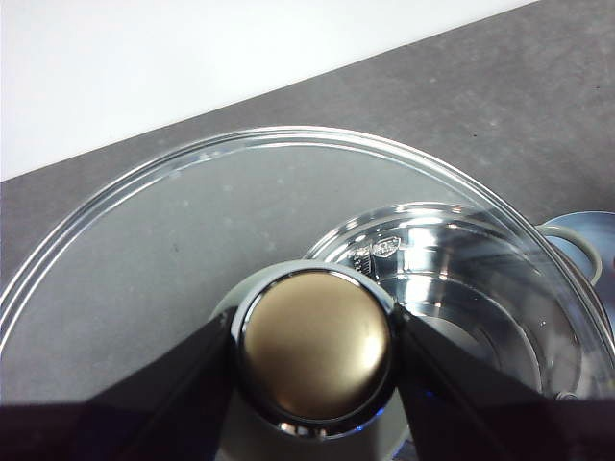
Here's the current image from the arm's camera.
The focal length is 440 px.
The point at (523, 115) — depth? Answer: 68.0 cm
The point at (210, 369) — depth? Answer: 9.9 cm
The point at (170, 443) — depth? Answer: 8.0 cm
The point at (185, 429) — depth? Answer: 8.7 cm
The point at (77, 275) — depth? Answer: 57.6 cm
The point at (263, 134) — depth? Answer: 19.6 cm
